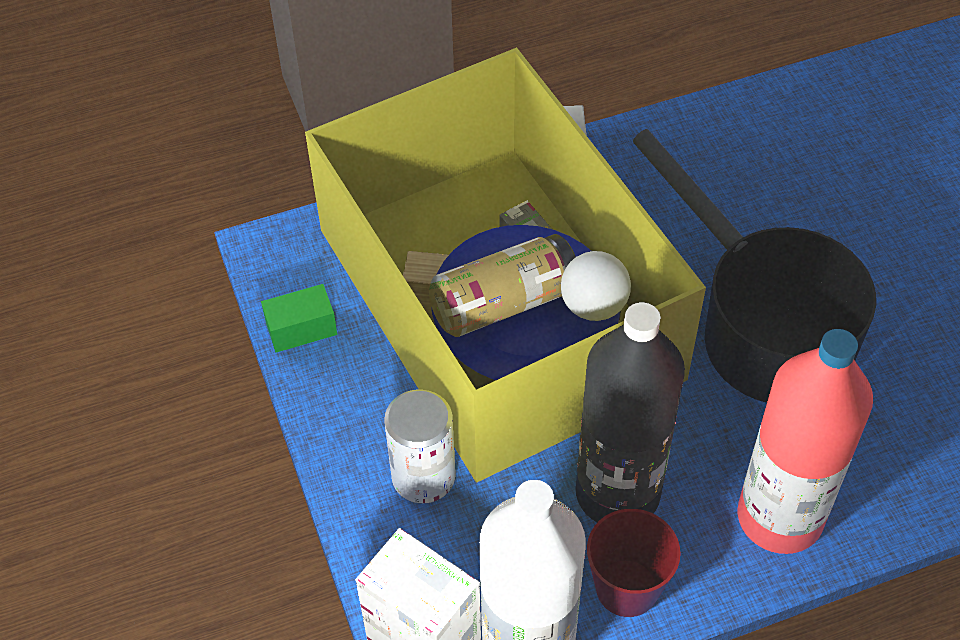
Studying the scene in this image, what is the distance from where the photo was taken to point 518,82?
164.6cm

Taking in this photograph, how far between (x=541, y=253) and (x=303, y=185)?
150.3 centimetres

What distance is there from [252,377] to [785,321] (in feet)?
4.30

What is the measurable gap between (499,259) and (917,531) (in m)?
0.50

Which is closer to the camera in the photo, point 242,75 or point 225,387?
point 225,387

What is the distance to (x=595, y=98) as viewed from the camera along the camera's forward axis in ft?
10.04

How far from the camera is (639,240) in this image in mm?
1517

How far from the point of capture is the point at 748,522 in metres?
1.44

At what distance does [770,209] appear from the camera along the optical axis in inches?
67.01

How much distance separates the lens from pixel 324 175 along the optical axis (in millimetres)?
1553

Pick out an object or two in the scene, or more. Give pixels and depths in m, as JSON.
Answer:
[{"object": "ball", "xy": [595, 286], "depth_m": 1.453}, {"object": "jar", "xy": [500, 284], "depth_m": 1.479}]

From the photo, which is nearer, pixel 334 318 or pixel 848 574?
pixel 848 574

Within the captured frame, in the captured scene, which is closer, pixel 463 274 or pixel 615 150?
pixel 463 274

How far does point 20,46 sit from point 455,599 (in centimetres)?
231.4

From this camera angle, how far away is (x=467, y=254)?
61.81 inches

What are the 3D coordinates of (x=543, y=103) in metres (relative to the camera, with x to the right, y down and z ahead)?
(0.070, -0.240, 1.604)

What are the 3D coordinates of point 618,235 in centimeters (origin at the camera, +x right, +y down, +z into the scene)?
(14.9, -9.1, 156.4)

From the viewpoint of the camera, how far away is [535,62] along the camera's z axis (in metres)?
3.12
